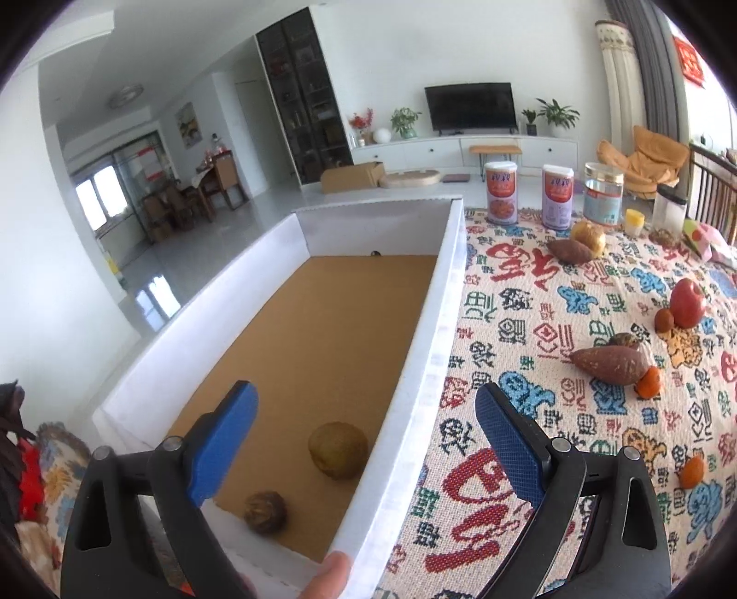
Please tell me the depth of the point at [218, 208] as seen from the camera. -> approx. 148.8 in
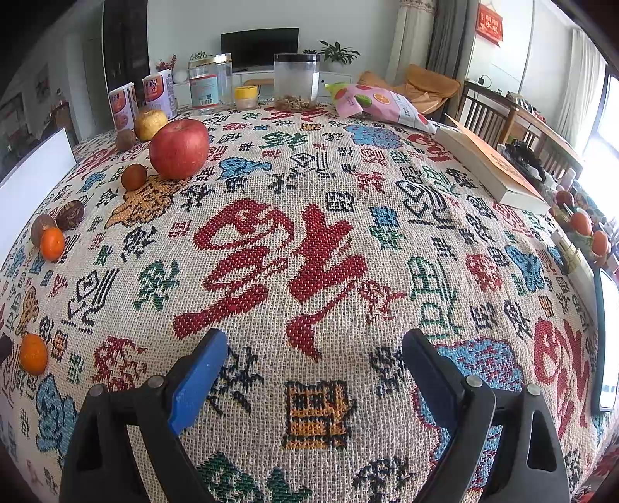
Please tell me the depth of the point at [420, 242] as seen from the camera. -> approx. 6.5 in
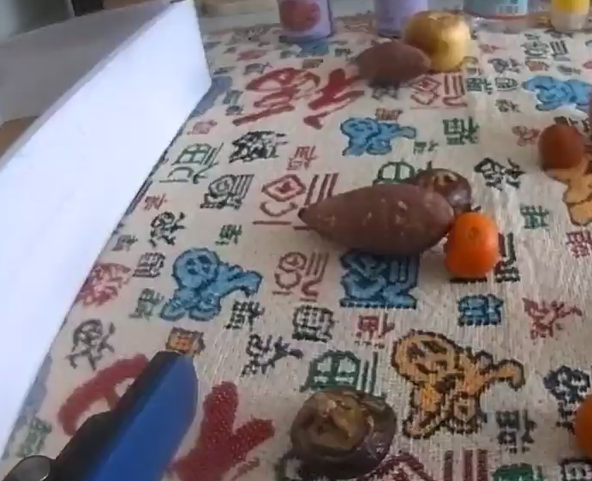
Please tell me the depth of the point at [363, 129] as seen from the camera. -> approx. 15.6 in
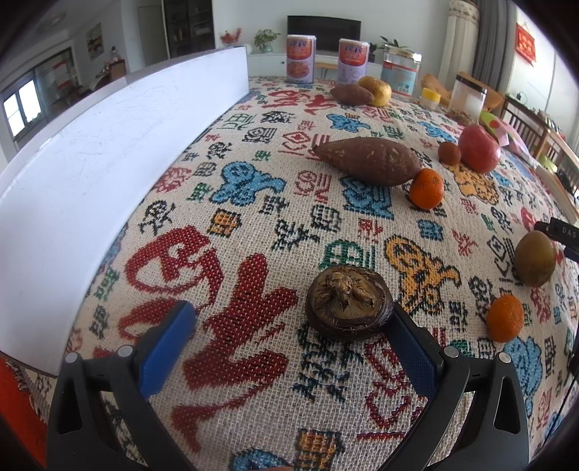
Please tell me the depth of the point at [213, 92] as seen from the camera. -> approx. 8.9 in
